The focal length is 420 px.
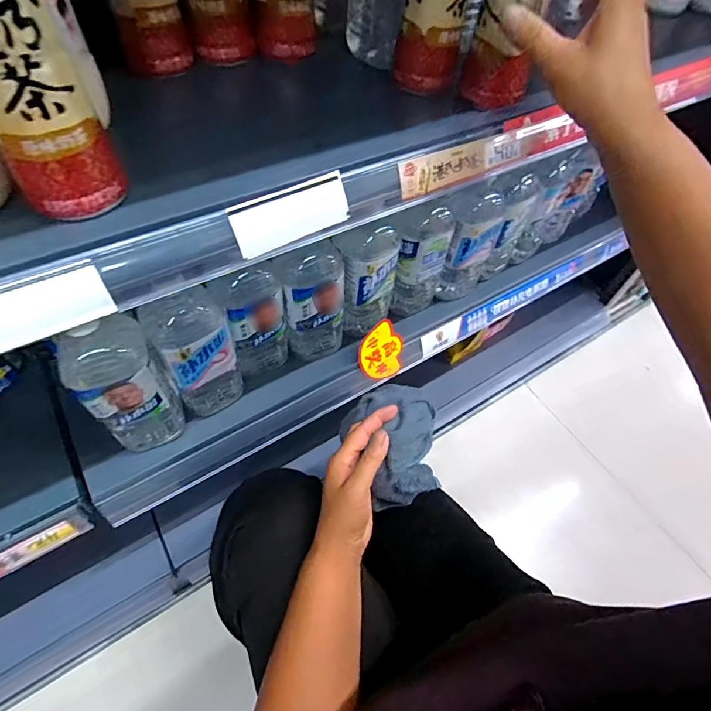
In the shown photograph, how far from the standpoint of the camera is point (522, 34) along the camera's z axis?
326 mm

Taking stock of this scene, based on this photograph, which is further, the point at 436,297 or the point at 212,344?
the point at 436,297

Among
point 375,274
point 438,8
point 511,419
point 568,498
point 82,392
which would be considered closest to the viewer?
point 438,8

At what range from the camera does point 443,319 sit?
70.0 cm

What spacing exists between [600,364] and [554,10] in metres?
0.714

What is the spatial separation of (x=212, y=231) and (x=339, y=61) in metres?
0.312

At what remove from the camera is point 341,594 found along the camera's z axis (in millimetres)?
381

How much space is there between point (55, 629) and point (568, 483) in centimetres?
121.7

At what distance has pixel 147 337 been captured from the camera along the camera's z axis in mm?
440

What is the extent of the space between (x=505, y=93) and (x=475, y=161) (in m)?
0.073

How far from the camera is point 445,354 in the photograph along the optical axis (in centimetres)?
95.6

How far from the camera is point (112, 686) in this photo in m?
0.915

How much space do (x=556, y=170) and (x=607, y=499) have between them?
0.805 metres

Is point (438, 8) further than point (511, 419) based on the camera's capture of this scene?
No

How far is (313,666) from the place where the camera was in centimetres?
35.3

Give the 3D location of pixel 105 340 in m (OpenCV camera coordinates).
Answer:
(-0.240, -0.014, 0.398)

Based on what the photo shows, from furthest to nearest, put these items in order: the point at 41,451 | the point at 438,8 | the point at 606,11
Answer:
1. the point at 41,451
2. the point at 438,8
3. the point at 606,11

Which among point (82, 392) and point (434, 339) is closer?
point (82, 392)

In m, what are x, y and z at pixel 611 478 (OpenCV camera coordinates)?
(0.628, 0.302, 1.020)

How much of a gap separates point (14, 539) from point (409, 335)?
559 mm

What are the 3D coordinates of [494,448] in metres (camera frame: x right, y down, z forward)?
(0.397, 0.267, 1.188)

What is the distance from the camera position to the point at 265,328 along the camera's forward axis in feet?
1.719

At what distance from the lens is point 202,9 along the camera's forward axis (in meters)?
0.391
